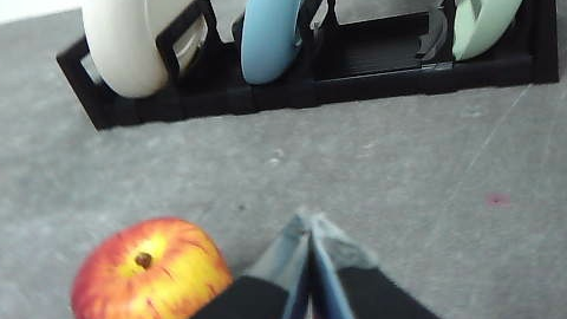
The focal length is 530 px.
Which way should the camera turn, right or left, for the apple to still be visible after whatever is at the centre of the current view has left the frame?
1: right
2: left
2
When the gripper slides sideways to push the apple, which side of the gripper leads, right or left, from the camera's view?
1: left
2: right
1
